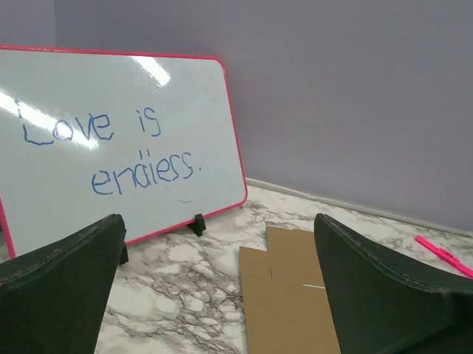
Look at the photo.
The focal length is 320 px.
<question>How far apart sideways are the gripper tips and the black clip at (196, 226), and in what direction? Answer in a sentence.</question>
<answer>The lateral offset of the black clip at (196, 226) from the gripper fingertips is 58 mm to the left.</answer>
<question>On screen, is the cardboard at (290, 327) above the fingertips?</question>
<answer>No.</answer>
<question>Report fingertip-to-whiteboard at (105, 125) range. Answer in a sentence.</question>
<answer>The straight-line distance between the gripper tips and the whiteboard is 395 mm.</answer>
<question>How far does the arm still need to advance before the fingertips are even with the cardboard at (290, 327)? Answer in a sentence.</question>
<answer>The remaining forward travel before the fingers are even with the cardboard is 60 mm.</answer>
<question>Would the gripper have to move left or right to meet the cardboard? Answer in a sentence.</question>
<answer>To reach the cardboard, the hand has to go right.</answer>
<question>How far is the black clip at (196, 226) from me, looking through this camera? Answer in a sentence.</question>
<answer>The black clip at (196, 226) has a depth from the camera of 582 mm.</answer>
